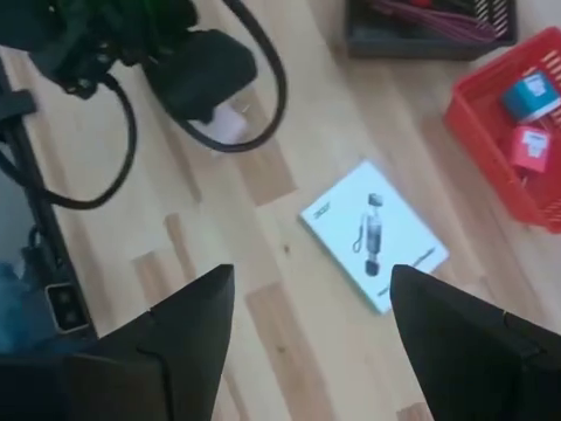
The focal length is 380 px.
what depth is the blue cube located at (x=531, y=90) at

I'd estimate 13.8 in.

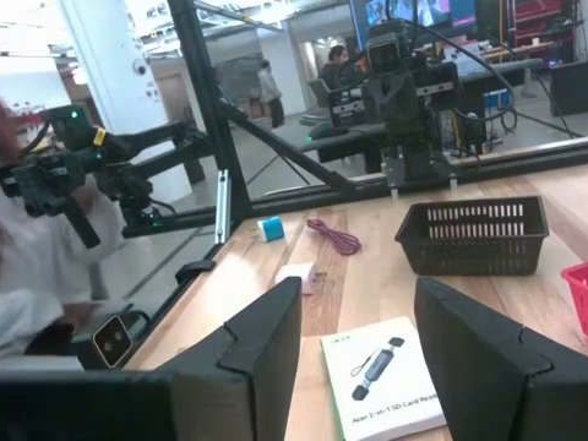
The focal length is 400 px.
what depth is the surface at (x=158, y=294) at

I'd estimate 25.9 in.

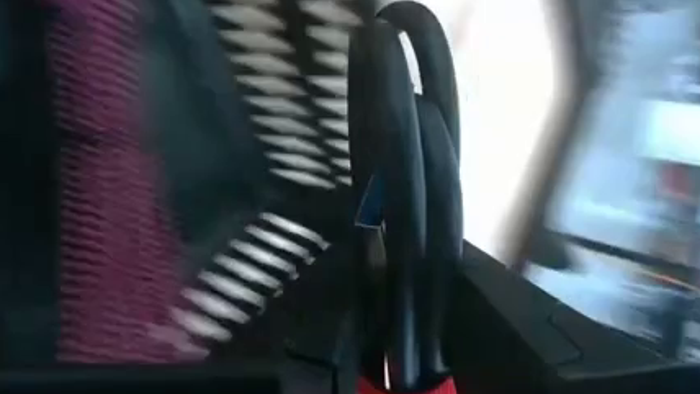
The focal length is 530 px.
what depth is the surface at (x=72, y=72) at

I'd estimate 4.6 in.

